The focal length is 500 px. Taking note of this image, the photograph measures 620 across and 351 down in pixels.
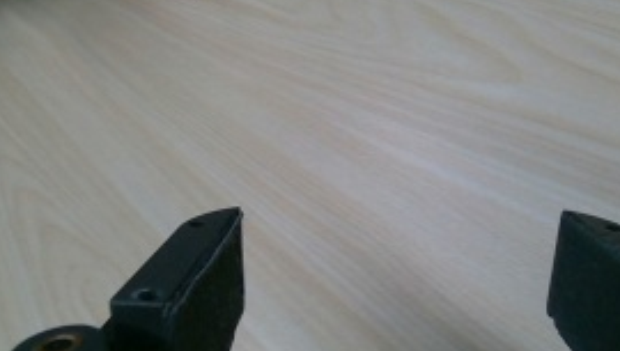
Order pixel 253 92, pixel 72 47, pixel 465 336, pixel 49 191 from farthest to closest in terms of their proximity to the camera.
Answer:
pixel 72 47
pixel 49 191
pixel 253 92
pixel 465 336

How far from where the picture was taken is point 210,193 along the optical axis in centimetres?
21.1

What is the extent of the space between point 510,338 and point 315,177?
9.2cm

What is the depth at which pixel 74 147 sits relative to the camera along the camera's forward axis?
271 mm

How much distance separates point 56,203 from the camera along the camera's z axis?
250 mm

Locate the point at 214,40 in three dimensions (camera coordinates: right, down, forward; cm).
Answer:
(-5.0, -7.2, 27.4)

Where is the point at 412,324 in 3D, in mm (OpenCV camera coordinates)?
(31, 45, 144)

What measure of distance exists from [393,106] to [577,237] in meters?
0.117

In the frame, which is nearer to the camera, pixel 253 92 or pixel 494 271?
pixel 494 271

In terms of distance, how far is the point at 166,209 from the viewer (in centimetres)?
21.6

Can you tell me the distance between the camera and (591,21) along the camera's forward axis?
7.04 inches

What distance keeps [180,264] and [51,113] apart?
0.261m

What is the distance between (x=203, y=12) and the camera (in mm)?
295

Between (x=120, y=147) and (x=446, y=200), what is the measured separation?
0.549ft

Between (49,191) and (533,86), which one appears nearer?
(533,86)

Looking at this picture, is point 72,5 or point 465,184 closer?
point 465,184

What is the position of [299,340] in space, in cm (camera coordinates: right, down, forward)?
(-0.3, 5.3, 15.6)

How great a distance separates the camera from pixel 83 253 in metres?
0.222

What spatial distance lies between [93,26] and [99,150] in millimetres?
123

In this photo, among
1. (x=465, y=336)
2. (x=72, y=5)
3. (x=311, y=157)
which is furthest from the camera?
(x=72, y=5)

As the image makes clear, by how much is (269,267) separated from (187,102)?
112 millimetres

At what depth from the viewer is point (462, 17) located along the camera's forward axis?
208 millimetres

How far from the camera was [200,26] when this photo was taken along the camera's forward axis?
28.7 cm
